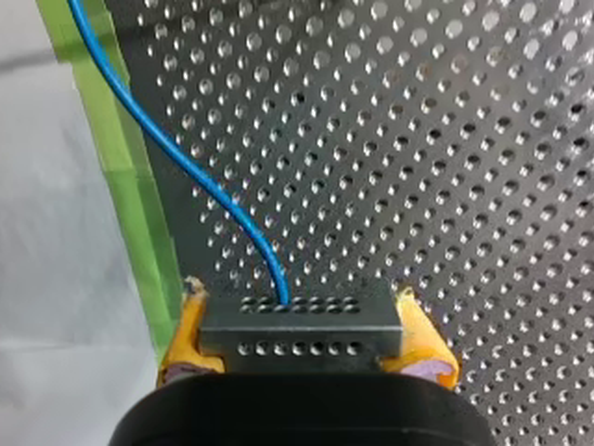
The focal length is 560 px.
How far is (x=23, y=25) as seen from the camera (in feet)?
1.289

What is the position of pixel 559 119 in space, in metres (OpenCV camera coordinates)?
(0.153, -0.060, 0.331)

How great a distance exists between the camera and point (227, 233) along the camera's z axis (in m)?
0.411

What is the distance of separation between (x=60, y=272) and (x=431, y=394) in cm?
45.2

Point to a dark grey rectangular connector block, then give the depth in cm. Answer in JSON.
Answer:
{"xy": [303, 352], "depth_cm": 11.2}

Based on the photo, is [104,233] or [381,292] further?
[104,233]

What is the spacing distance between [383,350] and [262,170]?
28.5cm

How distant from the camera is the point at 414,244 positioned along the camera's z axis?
14.92 inches

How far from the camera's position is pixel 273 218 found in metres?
0.401

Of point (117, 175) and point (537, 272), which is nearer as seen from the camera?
point (537, 272)

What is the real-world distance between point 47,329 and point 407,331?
47.2 centimetres

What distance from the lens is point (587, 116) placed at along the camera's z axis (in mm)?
326

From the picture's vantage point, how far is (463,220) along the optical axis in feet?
1.197

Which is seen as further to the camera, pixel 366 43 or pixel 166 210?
pixel 166 210

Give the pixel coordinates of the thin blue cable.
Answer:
(201, 177)

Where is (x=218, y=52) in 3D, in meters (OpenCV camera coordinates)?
(-0.051, -0.110, 0.365)

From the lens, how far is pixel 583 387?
15.27 inches

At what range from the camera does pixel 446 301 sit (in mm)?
389

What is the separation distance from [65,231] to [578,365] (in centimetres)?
39.8
